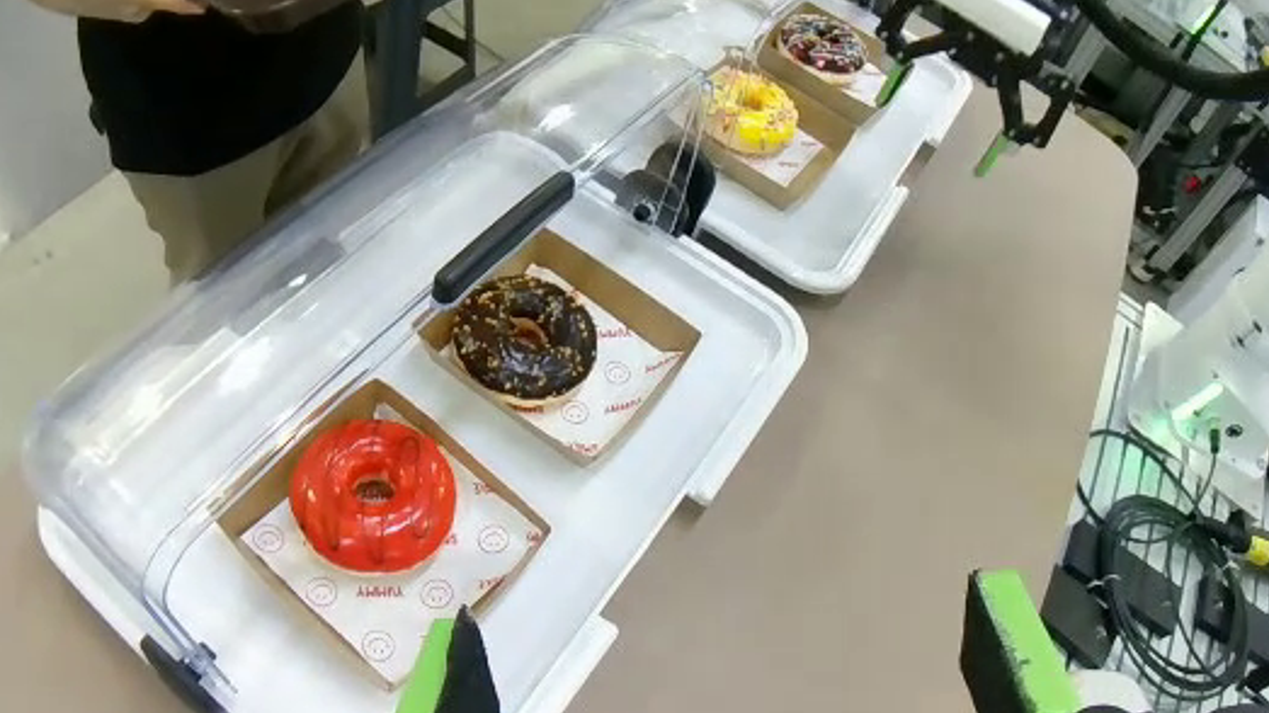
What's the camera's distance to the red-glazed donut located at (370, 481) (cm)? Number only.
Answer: 49.7
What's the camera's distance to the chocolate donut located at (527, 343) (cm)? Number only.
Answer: 58.7
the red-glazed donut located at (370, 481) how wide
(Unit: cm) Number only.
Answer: 9.5
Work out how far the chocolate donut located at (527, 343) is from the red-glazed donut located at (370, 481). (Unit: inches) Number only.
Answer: 5.8
